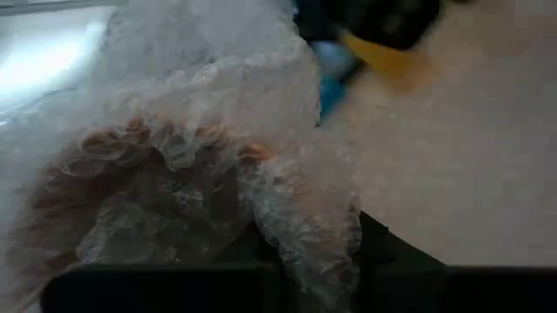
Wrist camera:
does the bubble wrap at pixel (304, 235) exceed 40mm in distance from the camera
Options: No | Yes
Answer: Yes
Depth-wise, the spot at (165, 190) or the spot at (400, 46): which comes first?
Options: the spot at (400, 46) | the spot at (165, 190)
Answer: the spot at (165, 190)
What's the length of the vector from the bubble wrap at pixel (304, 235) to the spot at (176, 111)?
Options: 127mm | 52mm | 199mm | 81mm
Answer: 52mm
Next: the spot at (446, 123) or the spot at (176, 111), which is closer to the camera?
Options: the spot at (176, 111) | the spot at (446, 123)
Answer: the spot at (176, 111)
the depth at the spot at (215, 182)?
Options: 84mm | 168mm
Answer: 84mm
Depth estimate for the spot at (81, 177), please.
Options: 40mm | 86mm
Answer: 86mm
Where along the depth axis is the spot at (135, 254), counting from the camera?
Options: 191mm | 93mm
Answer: 93mm
